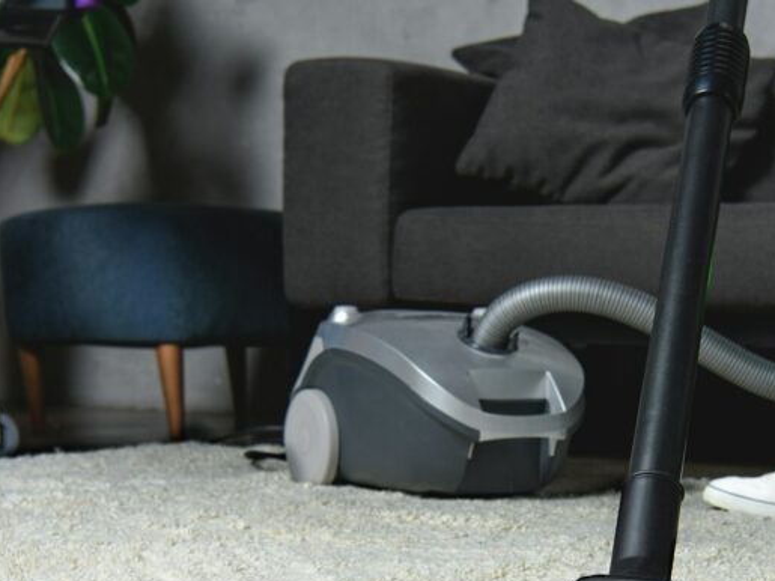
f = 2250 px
> Guess how far the gray vacuum body seen at (431, 405) is from the lens. Roughly is fine.
2.4 m
> Estimate, in the real 3D scene, the distance from the vacuum hose seen at (643, 319) to the sofa armrest seen at (369, 169). Roughly is fine.
0.8 m
> Out of the vacuum hose seen at (643, 319) and the sofa armrest seen at (369, 169), which is closer in?
the vacuum hose
